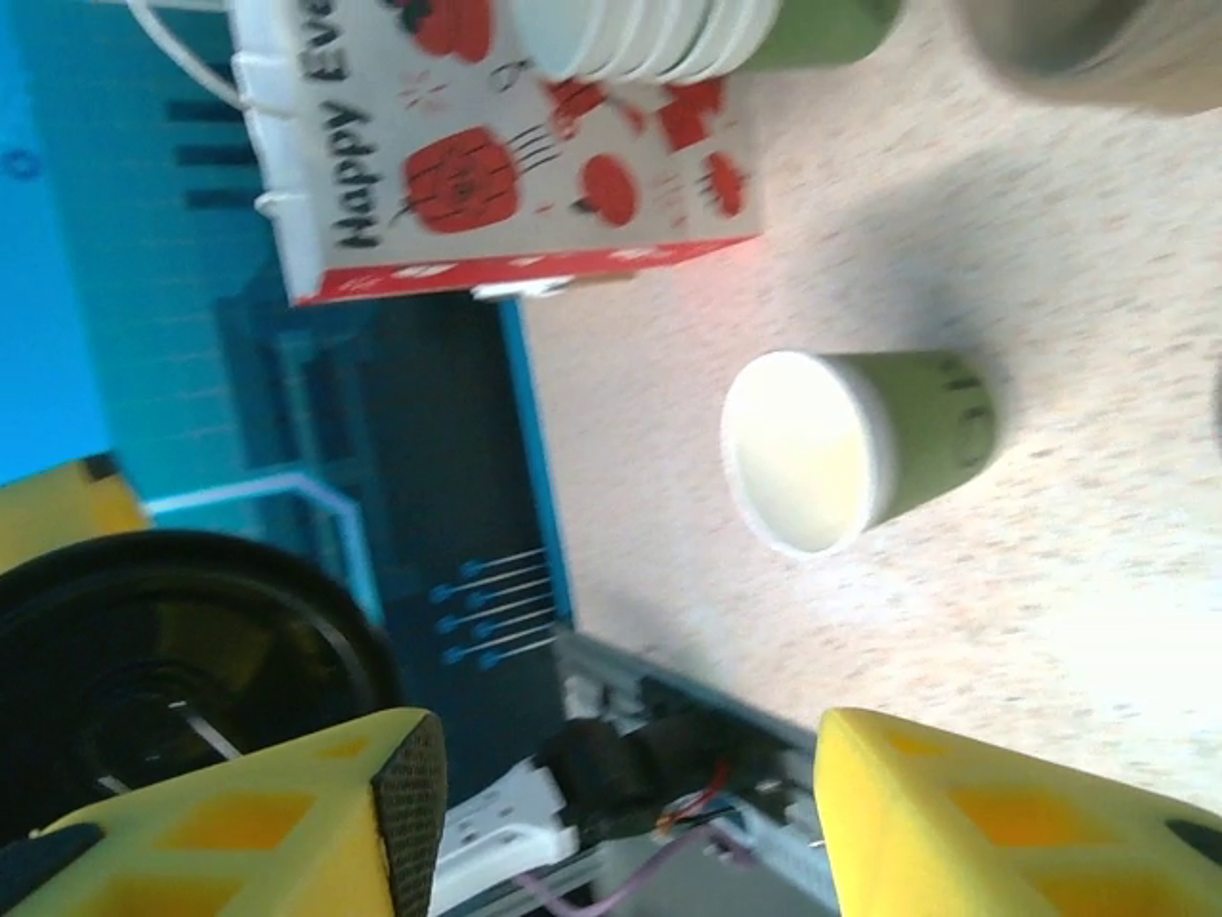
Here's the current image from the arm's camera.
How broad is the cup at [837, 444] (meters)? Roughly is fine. Something like 0.07 meters.
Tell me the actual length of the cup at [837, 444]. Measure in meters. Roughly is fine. I'd guess 0.12 meters.
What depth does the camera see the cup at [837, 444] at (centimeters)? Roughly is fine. Somewhere near 34 centimeters.
